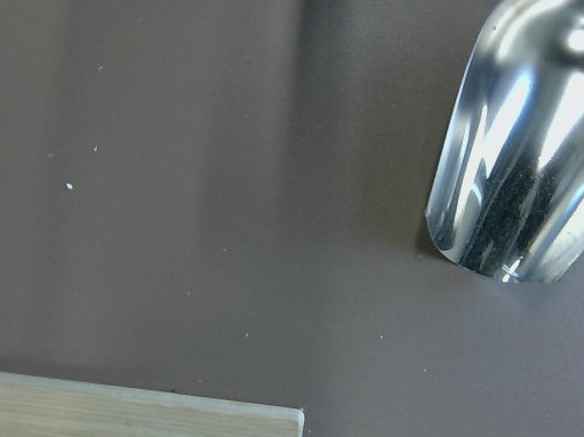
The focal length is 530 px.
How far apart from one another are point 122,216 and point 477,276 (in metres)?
0.19

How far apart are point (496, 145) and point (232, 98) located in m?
0.14

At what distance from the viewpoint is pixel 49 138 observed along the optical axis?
0.936 feet

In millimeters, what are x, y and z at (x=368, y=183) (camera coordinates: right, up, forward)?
(40, 18, 272)

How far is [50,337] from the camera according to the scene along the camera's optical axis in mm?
281

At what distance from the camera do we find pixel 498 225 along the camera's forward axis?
249 millimetres

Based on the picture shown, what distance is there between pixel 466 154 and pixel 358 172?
0.06 m

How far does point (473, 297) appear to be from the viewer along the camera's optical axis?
26.6cm

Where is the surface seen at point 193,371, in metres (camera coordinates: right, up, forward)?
(-0.050, -0.079, 0.275)

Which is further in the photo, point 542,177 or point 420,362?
point 420,362

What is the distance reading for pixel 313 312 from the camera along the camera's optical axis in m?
0.27

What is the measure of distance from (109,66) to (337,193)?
13.9 centimetres

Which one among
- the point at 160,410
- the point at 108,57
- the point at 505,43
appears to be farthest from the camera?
the point at 108,57

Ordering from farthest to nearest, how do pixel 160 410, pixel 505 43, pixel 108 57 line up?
pixel 108 57, pixel 160 410, pixel 505 43

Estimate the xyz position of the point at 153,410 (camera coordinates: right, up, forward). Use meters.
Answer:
(-0.067, -0.093, 0.262)

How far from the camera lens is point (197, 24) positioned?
0.923 feet

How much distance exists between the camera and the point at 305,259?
273mm

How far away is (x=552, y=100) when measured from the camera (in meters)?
0.24

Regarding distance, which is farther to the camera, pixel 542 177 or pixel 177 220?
pixel 177 220

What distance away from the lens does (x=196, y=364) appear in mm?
275

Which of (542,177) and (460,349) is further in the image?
(460,349)

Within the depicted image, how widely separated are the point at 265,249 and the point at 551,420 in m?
0.17

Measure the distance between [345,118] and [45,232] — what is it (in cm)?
16.9
